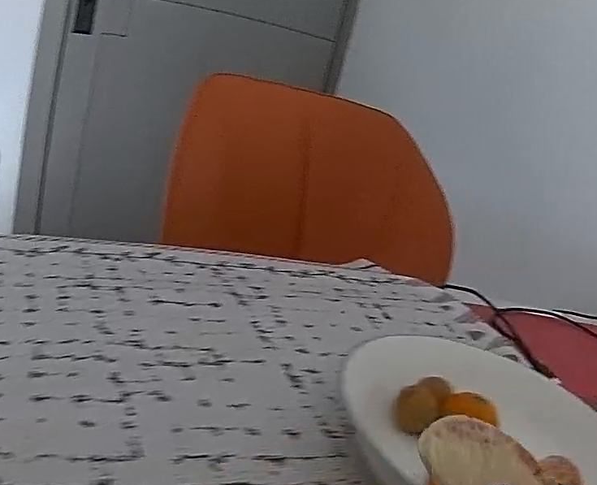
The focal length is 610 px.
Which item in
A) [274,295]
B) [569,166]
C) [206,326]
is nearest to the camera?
[206,326]

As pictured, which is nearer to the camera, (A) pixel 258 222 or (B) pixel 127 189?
(A) pixel 258 222

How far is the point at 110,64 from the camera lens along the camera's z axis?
5.064 feet

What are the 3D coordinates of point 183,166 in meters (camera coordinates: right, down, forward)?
(-0.131, -0.090, 0.693)

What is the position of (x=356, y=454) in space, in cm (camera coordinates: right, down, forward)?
(3.2, 11.0, 30.6)

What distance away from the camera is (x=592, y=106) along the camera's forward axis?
40.04 inches

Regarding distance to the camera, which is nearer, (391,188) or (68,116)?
(391,188)

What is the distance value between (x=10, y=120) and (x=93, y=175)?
28.6 centimetres

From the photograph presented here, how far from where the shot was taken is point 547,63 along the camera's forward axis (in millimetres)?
1117

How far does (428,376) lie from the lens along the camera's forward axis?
0.360 meters

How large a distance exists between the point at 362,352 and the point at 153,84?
1.428m

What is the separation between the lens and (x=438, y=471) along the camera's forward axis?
0.579 ft

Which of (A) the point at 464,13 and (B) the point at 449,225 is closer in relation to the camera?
(B) the point at 449,225

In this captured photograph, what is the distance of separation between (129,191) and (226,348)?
1405 mm

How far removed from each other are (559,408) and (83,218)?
151.7cm

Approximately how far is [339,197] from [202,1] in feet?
3.208

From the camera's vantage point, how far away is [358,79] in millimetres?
1736

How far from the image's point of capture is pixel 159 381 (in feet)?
1.031

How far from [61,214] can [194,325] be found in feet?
4.514

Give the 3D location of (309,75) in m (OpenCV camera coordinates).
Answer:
(0.046, -0.512, 1.802)

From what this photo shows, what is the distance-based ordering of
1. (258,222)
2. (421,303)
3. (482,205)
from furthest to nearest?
(482,205) → (258,222) → (421,303)

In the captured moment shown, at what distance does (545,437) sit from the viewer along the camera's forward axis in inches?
14.14

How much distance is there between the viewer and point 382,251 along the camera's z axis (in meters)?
0.897
